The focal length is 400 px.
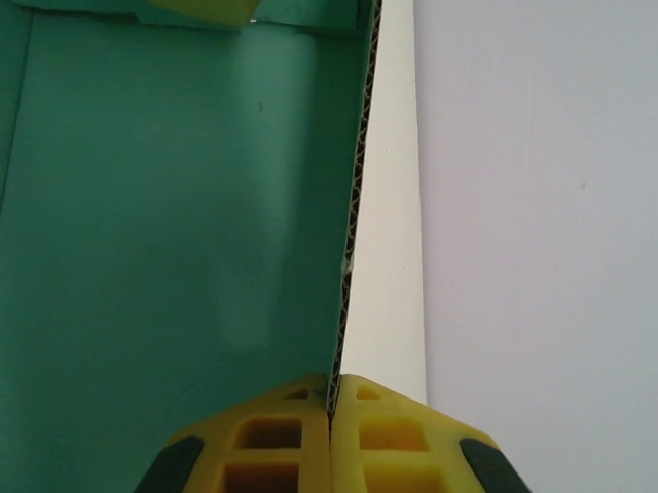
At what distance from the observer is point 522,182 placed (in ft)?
1.458

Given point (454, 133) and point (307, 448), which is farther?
point (454, 133)

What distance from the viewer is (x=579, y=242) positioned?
0.438 metres

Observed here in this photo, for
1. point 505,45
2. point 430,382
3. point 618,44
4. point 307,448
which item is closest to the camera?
point 307,448

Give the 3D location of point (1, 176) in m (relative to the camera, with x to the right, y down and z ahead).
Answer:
(-0.083, -0.018, 0.100)

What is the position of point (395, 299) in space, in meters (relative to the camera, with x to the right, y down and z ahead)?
(0.070, 0.059, 0.441)

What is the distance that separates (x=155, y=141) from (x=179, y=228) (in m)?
0.023

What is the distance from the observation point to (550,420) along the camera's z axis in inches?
20.69

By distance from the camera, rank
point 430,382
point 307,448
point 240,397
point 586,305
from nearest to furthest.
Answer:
1. point 307,448
2. point 240,397
3. point 586,305
4. point 430,382

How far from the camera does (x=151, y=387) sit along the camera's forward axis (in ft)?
0.325

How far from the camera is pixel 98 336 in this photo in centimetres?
10.0

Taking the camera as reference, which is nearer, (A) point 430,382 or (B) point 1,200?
(B) point 1,200

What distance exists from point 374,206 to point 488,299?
0.772 ft

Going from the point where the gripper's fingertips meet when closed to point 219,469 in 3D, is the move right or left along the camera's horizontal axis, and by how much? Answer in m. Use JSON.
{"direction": "left", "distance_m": 0.017}

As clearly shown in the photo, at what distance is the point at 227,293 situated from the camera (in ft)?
0.323

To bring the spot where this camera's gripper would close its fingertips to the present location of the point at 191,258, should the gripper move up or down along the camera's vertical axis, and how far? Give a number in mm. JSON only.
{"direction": "up", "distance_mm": 33}

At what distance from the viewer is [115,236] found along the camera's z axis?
0.099 meters

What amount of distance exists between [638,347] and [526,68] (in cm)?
33.2

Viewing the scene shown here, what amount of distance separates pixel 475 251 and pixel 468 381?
199 mm

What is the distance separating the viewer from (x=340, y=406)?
7.4 cm

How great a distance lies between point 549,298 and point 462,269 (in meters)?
0.105

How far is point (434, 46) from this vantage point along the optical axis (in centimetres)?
44.0

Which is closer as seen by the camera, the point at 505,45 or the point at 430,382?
the point at 505,45

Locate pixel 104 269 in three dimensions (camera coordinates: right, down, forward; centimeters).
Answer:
(-5.7, 0.6, 10.0)

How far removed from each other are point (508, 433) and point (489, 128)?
421 mm

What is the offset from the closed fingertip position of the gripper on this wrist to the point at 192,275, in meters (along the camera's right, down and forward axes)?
(-0.035, -0.028, 0.005)

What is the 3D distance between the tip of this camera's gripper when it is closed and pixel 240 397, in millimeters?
24
